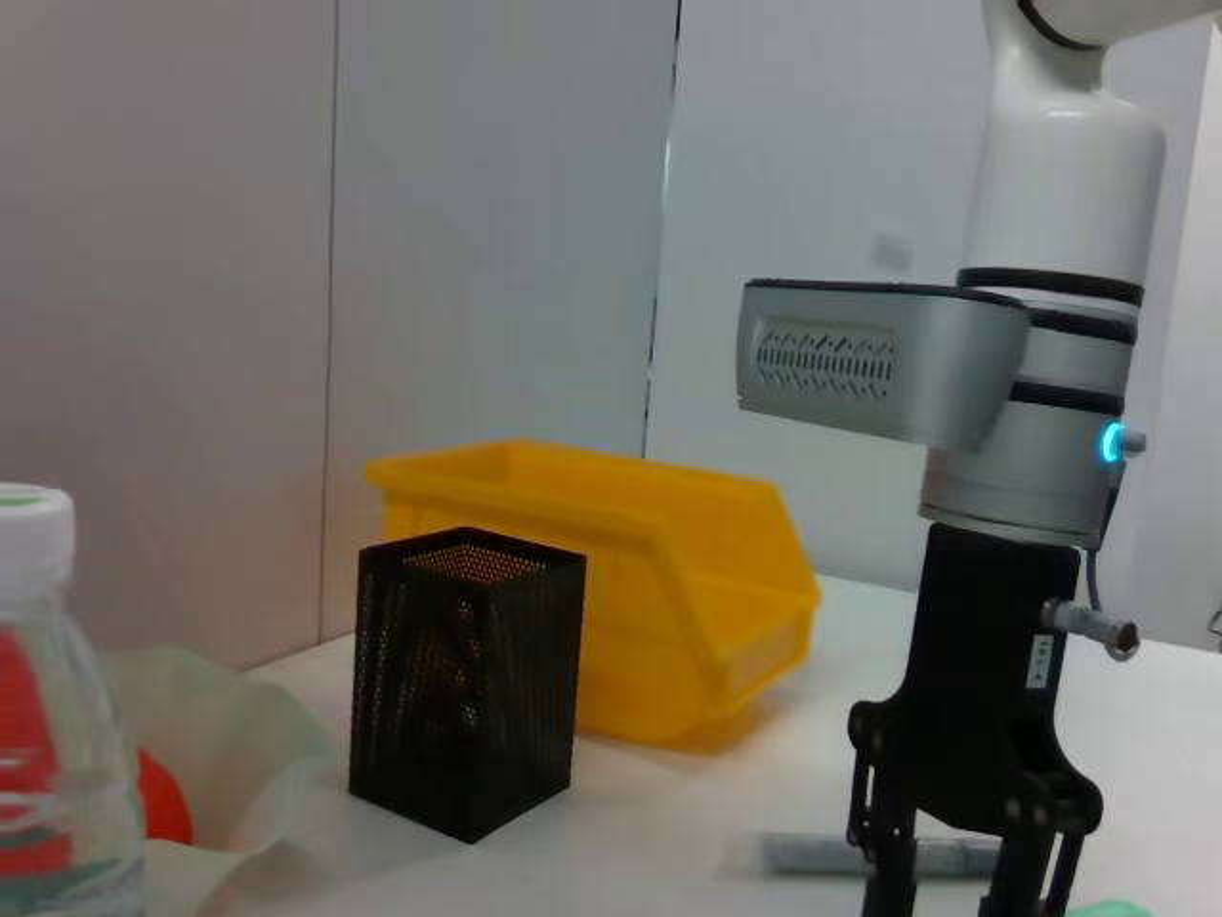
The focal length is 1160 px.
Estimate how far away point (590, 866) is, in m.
0.465
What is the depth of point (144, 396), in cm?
55.9
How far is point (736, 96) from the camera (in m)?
0.966
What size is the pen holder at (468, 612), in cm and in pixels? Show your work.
Physical size: about 14.0 cm
Edge pixels: (455, 837), (474, 530)
Size in the image = sqrt((474 - 455)^2 + (837 - 530)^2) = 308 px
